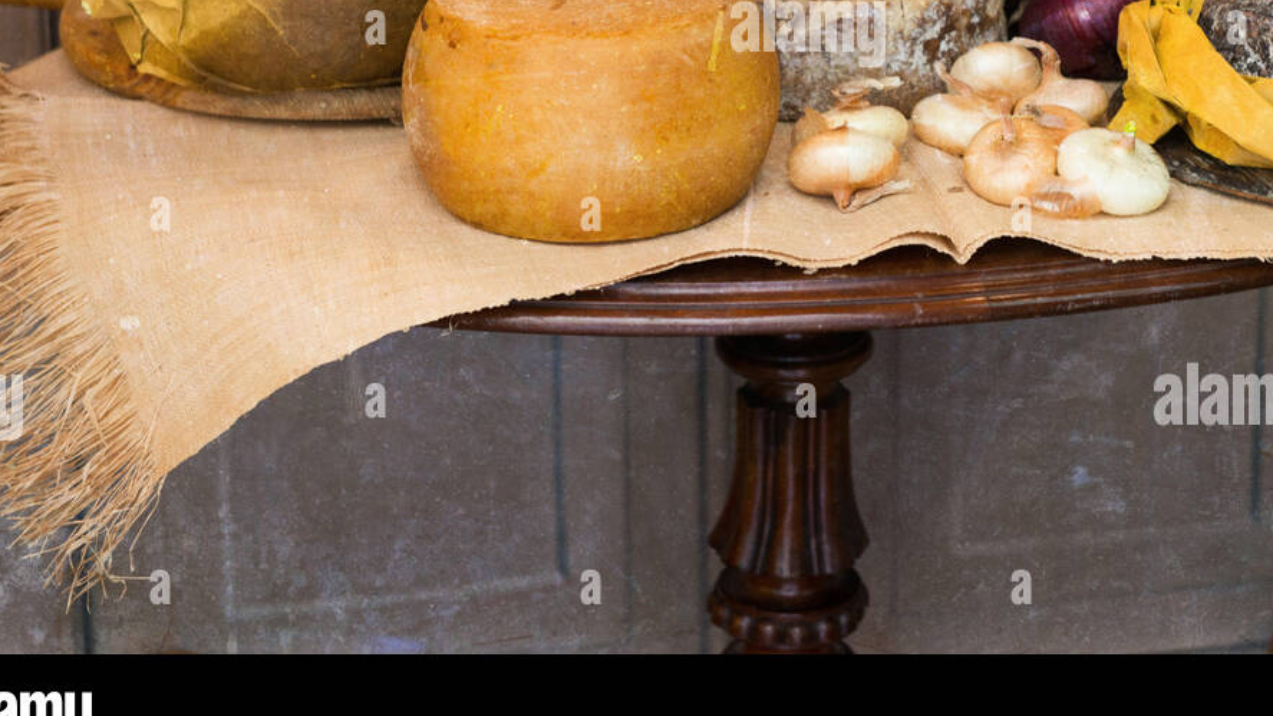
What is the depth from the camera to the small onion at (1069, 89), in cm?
139.9
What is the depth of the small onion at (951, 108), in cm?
138.0
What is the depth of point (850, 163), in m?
1.305
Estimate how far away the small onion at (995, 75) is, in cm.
142.0
